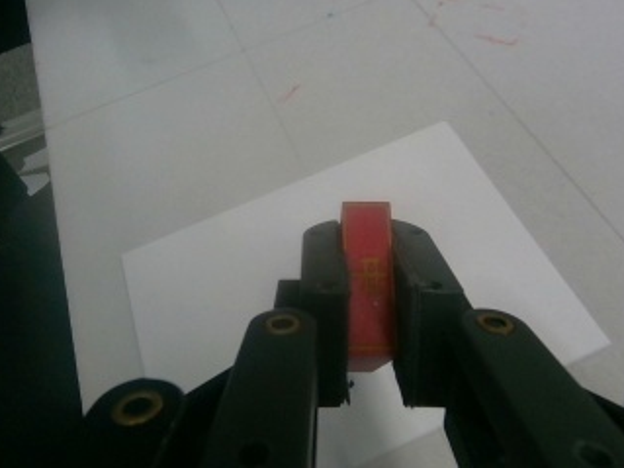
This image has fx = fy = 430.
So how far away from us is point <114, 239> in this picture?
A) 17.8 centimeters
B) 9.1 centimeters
A

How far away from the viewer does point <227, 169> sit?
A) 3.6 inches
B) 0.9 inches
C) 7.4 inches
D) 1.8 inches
C

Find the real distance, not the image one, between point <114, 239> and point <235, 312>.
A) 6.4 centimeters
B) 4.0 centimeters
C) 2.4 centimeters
A

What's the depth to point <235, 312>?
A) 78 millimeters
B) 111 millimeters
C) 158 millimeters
C

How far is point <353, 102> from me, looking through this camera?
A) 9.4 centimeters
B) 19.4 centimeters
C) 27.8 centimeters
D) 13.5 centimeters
B

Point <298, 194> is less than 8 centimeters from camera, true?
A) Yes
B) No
B

